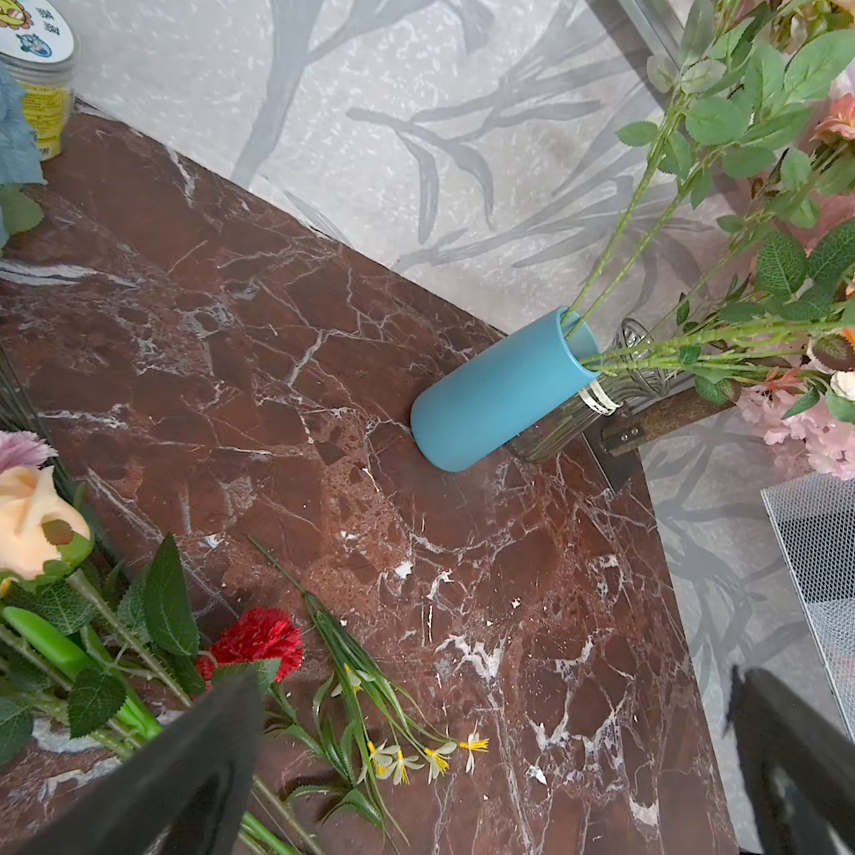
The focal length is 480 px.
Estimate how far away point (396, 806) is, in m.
0.39
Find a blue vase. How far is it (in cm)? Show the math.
Location: (492, 399)
Edges: (419, 448), (589, 330)
Span in pixels = √((589 - 419)² + (448 - 330)²) = 207 px
Physical span ≈ 21.9 cm
Distance from the camera = focal length · physical span / span in pixels = 480 · 21.9 / 207 = 50.8 cm
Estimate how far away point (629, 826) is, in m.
0.56
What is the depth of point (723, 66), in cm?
34.2
